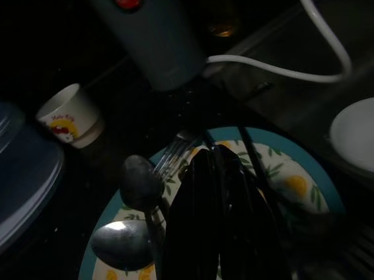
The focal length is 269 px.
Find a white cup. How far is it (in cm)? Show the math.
Pixel: (68, 115)
Edge pixels: (54, 134), (92, 103)
Apparent span = √((92 − 54)² + (134 − 103)²) = 49 px
Real span ≈ 7.4 cm
Distance = focal length × real span ÷ apparent span = 269 × 7.4 ÷ 49 = 40.6 cm
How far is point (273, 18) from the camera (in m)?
0.484
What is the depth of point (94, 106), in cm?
43.8
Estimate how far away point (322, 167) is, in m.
0.205
